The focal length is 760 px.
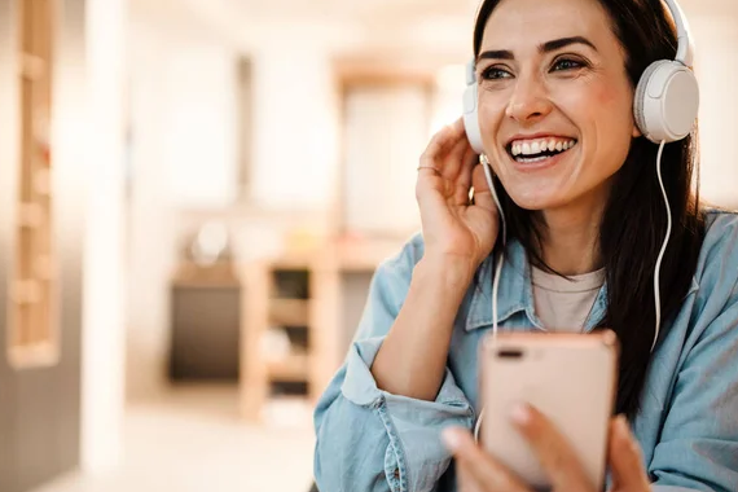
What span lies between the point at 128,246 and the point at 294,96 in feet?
6.33

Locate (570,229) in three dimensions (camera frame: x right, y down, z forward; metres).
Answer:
(0.29, -0.02, 1.10)

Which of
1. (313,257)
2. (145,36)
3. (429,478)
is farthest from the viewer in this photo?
(145,36)

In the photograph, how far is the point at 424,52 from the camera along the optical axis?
656 cm

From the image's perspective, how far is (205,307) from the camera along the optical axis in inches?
232

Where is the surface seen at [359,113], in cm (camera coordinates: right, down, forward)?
(-8, -112, 642)

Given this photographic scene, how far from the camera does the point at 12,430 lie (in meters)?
2.77

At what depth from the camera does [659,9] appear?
1045 millimetres

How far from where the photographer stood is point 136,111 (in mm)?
5595

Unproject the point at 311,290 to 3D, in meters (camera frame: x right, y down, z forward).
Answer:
(-0.36, 0.28, 4.72)

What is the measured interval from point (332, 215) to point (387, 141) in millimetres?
796

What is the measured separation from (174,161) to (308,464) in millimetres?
3399

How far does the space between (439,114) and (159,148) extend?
7.61 feet

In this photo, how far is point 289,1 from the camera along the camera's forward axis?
5.64 metres

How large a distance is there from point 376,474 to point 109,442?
9.58ft

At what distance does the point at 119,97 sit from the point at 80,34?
38cm

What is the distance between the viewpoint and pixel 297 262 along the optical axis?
4687 millimetres

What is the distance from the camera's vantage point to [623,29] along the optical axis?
1014 millimetres

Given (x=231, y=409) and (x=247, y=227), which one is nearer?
(x=231, y=409)

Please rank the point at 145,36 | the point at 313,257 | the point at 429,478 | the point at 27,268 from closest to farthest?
the point at 429,478, the point at 27,268, the point at 313,257, the point at 145,36

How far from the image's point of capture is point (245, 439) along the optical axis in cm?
402

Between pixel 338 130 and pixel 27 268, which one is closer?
pixel 27 268

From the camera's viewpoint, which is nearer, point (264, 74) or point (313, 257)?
point (313, 257)
